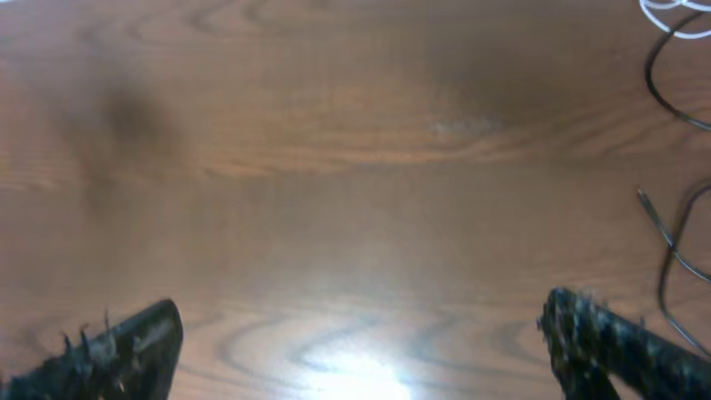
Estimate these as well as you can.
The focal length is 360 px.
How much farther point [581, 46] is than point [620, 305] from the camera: 5.6 centimeters.
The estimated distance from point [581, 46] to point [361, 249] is 35.8 centimeters.
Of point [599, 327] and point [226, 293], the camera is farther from point [226, 293].
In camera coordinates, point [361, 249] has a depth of 43.3 centimeters.
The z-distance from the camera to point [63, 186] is 53.5 centimeters.
